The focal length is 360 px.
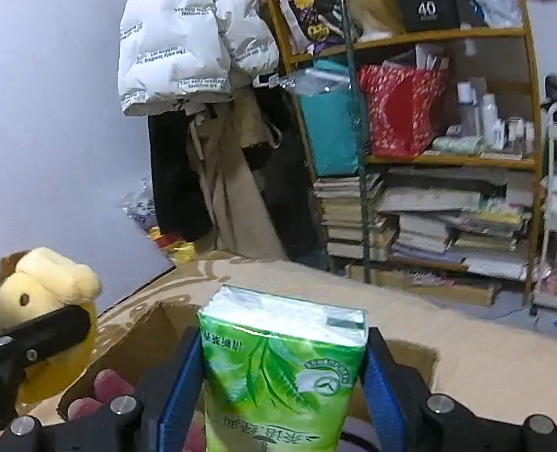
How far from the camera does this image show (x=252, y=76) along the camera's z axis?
3.123 feet

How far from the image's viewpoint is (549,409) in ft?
0.71

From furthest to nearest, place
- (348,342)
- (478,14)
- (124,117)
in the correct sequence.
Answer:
(124,117), (478,14), (348,342)

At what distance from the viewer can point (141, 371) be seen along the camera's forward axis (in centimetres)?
29.0

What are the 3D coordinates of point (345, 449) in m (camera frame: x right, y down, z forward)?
(0.034, 0.112, 0.151)

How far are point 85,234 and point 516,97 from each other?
1477mm

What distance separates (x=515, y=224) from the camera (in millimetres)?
804

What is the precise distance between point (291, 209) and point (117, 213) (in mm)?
641

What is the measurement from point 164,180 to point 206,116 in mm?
247

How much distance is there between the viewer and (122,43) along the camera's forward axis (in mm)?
827

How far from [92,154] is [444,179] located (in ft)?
3.81

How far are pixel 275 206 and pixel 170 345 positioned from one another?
0.95 meters

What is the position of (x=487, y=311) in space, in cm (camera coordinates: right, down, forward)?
(60.1, 23.8, 88.3)

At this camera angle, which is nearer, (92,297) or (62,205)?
(92,297)

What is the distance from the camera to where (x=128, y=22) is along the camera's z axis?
808 millimetres

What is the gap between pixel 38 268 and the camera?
0.482 feet

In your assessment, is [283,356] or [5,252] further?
[5,252]

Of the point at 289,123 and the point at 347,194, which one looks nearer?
the point at 347,194

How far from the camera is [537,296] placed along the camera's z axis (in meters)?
0.79

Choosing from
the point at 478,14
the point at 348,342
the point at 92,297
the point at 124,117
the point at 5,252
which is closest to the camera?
the point at 348,342

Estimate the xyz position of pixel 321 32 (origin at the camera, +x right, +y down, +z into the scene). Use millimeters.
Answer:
(118, -546, 895)

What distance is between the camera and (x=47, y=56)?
95.8cm

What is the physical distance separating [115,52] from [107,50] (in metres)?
0.03
